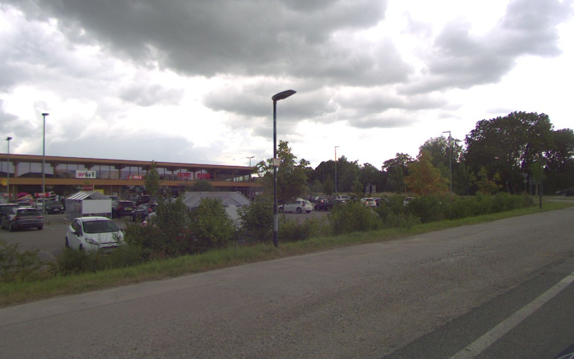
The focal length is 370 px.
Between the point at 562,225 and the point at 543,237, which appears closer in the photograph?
the point at 543,237

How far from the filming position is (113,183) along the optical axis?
6167 cm

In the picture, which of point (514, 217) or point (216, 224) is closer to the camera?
point (216, 224)

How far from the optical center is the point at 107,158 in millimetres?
66935

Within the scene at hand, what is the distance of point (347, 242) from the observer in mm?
11125

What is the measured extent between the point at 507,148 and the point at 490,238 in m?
80.1

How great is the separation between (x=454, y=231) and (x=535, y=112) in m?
76.8

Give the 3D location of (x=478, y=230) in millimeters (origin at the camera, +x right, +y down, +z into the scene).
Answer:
(7027, 1786, 14339)

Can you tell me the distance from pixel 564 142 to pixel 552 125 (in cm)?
391

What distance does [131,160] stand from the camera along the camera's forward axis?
7009 centimetres

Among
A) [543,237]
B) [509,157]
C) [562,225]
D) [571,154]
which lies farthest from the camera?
[571,154]

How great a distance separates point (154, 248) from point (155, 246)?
13 cm

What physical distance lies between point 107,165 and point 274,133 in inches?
2700

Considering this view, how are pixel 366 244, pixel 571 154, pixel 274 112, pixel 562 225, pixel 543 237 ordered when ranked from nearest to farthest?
pixel 274 112, pixel 366 244, pixel 543 237, pixel 562 225, pixel 571 154

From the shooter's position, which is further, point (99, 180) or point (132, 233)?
point (99, 180)

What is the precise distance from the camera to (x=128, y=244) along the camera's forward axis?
9.74 metres

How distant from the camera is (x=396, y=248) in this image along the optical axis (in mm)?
10171

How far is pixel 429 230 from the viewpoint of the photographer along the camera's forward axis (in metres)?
14.3

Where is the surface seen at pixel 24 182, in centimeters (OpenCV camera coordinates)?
(-3898, 39, 5239)

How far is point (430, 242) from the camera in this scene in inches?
448

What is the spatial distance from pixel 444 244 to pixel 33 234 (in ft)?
68.8

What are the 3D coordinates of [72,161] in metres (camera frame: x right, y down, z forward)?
(-39.06, -3.12, 64.76)

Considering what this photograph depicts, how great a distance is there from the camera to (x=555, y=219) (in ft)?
60.5
